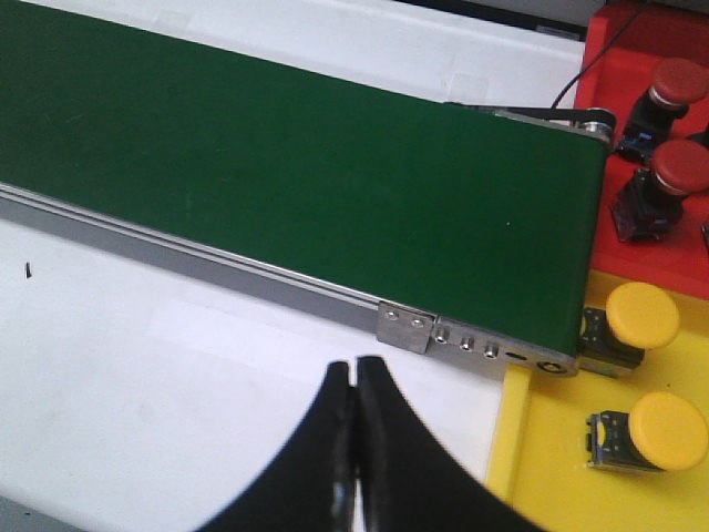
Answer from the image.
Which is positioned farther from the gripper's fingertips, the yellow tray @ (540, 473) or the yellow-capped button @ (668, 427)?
the yellow tray

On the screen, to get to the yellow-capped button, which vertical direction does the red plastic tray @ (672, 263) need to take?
down

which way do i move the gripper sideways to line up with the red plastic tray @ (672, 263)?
right

